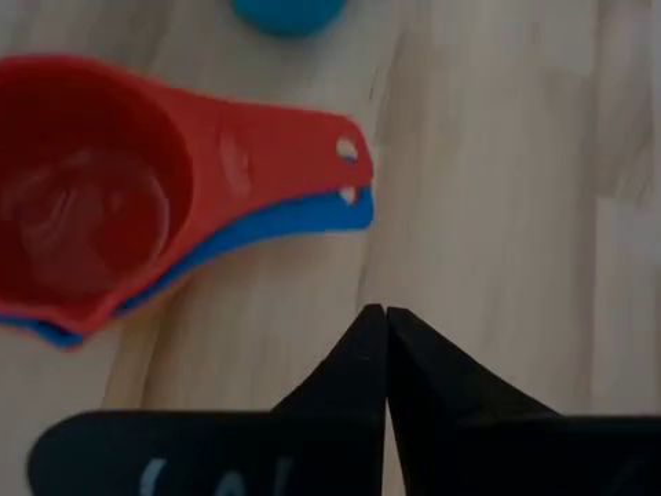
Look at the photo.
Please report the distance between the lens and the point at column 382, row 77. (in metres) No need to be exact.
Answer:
About 0.23 m
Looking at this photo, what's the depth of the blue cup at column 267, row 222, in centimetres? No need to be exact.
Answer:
About 15 cm
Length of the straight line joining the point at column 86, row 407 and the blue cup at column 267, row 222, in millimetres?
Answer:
About 100 mm
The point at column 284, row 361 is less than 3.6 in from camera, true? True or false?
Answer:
False
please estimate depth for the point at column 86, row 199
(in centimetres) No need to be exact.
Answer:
About 17 cm
